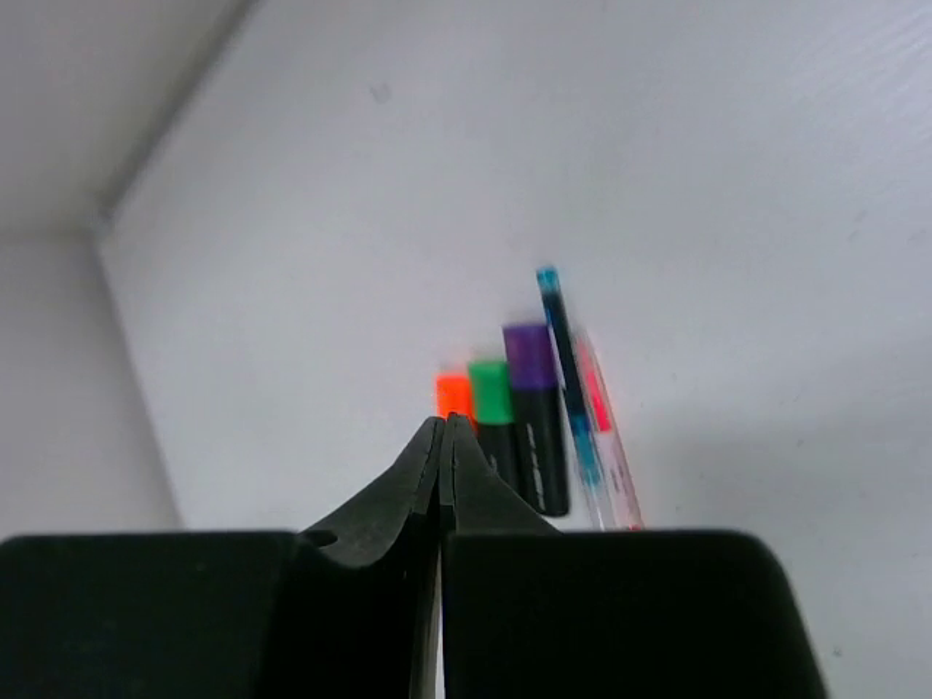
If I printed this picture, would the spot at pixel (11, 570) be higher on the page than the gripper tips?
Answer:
No
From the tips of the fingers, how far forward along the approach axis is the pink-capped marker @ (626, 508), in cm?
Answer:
4.4 centimetres
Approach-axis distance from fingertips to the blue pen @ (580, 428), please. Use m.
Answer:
0.079 metres
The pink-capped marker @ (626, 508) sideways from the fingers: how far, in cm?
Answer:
Right 8.5 centimetres
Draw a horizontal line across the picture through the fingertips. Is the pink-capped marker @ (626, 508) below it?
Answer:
Yes
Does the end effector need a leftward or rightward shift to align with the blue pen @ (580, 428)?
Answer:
Right
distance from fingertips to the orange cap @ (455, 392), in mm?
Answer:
185 millimetres
